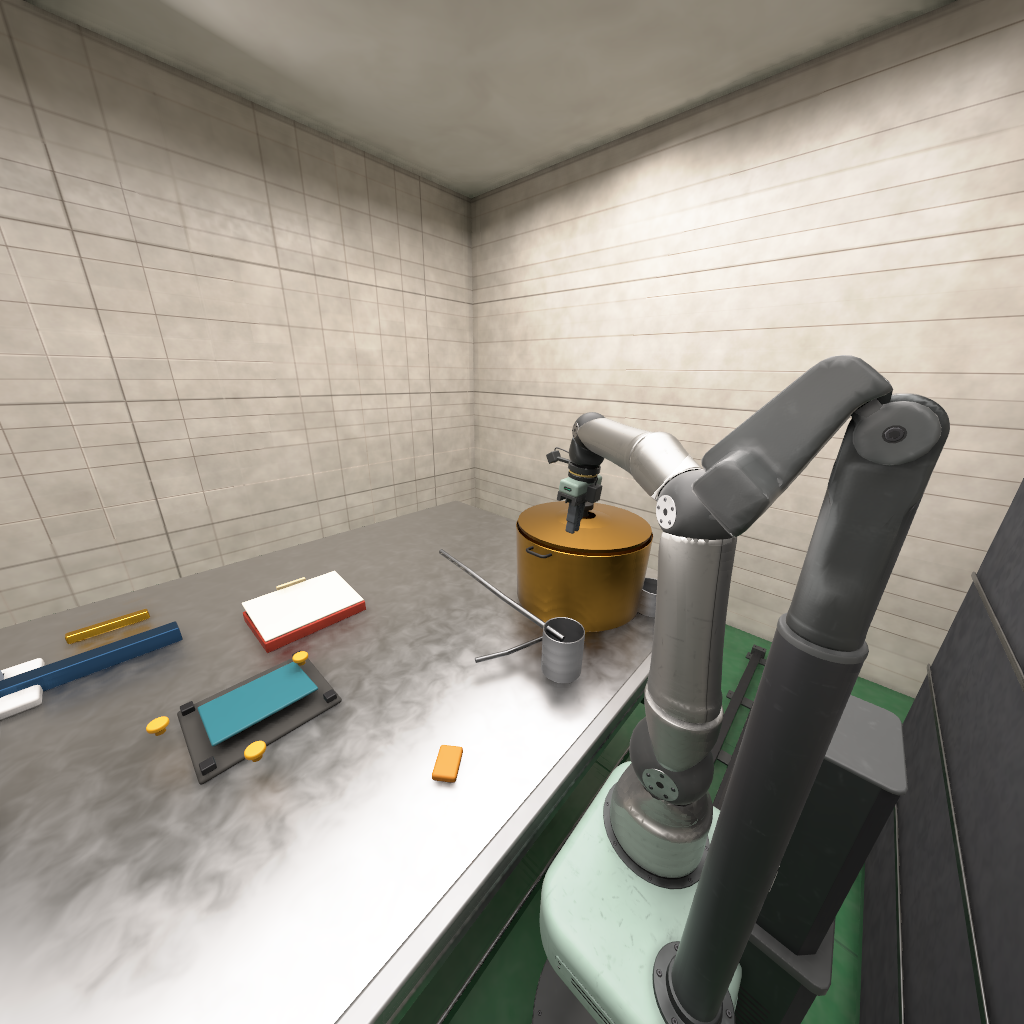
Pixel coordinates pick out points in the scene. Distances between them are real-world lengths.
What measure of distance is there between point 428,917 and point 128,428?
8.862 ft

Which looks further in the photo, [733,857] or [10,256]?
[10,256]

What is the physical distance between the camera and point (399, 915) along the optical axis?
56.9 centimetres

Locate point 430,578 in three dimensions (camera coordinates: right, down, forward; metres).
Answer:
(-0.319, 0.261, 1.497)

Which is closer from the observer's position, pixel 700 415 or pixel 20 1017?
pixel 20 1017

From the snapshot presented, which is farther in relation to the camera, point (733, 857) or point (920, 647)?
point (920, 647)

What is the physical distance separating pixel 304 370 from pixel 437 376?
3.708 ft

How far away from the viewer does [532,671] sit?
3.413ft

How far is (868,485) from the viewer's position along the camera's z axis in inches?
9.02

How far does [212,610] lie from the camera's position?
127.3 centimetres

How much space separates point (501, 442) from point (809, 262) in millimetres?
2458

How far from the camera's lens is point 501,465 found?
3773 millimetres

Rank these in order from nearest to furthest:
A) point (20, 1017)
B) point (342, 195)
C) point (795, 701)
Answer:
point (795, 701) → point (20, 1017) → point (342, 195)

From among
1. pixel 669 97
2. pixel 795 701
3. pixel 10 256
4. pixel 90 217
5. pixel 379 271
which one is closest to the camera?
pixel 795 701

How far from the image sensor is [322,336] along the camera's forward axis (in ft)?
8.756

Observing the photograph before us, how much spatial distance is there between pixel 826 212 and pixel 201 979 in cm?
313.9

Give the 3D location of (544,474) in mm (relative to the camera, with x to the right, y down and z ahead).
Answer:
(292, -337, 3431)

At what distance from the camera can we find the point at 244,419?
2.453 metres

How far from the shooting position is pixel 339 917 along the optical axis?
56.6 centimetres

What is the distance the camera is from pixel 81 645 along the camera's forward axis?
43.40 inches

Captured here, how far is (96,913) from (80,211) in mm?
2732

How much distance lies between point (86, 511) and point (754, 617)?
12.996ft

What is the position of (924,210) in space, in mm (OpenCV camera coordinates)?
(1784, -1304, 1652)
